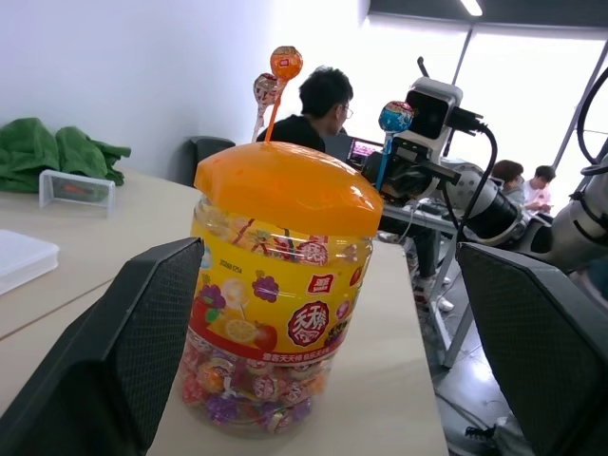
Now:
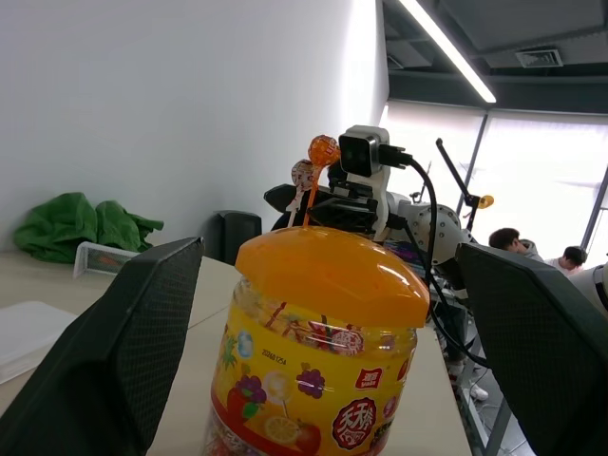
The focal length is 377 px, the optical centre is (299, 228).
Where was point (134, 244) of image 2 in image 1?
[101, 171]
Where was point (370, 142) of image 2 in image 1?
moved
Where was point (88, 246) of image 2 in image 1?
[52, 174]
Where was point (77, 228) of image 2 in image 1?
[37, 156]
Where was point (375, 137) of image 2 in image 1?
moved
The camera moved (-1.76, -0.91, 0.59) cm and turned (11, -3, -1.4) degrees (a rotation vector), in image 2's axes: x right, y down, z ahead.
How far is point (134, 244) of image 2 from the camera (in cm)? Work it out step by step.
In image 1: (101, 171)
Lens distortion: small
Without the rotation = (101, 171) rotated by (-11, 3, 1.4) degrees = (128, 240)
Parallax in x = 128 − 134 = -6 px, too small to triangulate
Estimated depth ≈ 83.6 cm
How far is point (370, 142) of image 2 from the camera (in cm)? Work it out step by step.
In image 1: it moved, so can't triangulate
Estimated depth ≈ 34.0 cm
